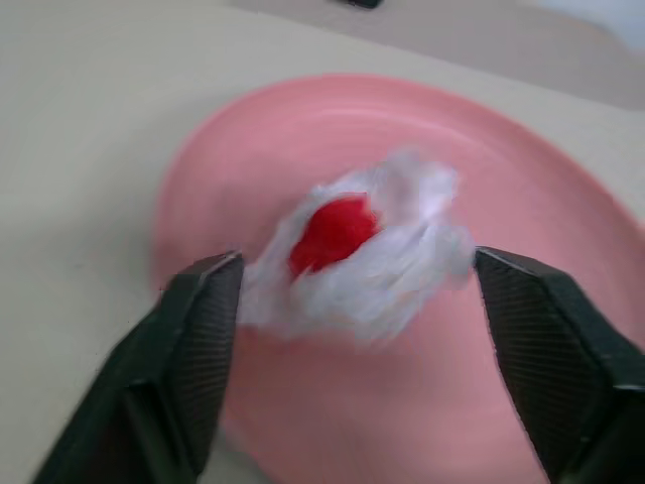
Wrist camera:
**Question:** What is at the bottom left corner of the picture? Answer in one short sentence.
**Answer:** It is one of the gripper's black fingers.

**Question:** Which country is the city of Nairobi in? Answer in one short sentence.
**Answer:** Nairobi is in Kenya.

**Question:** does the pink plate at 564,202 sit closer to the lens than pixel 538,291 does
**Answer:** Nope.

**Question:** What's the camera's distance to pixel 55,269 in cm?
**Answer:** 13.4

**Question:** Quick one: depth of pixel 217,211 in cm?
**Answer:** 15.0

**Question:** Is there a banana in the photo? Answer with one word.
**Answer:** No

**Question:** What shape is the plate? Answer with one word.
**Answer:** Round

